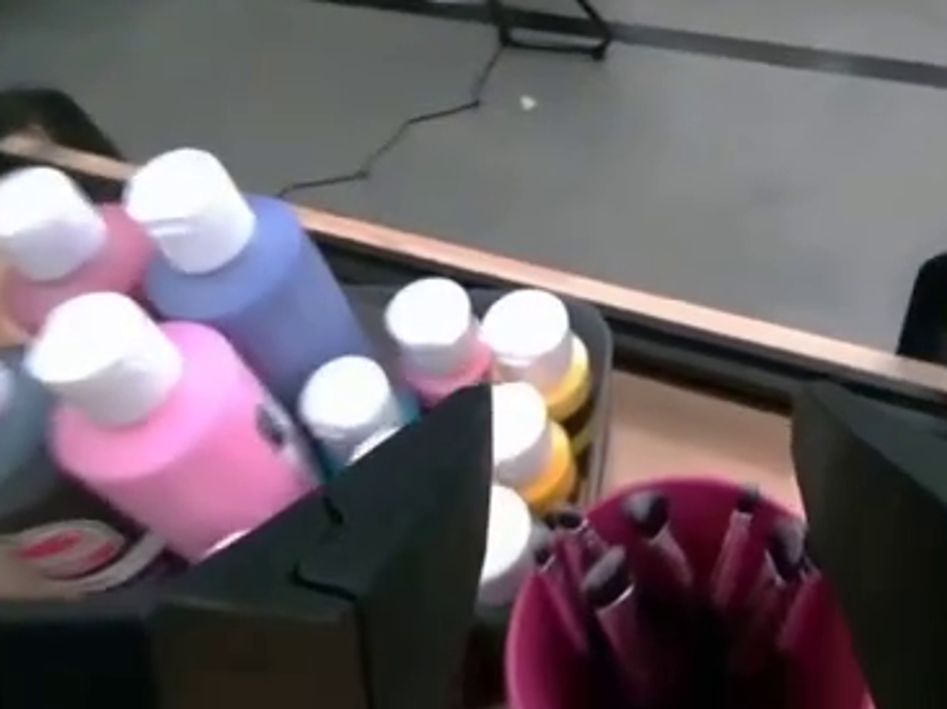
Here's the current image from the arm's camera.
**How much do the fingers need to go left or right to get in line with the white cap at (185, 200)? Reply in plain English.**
From here, 12 centimetres left.

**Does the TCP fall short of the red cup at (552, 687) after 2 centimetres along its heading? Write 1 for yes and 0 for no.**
1

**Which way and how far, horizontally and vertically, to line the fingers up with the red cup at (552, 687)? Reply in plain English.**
I'd say 2 centimetres left and 10 centimetres down.

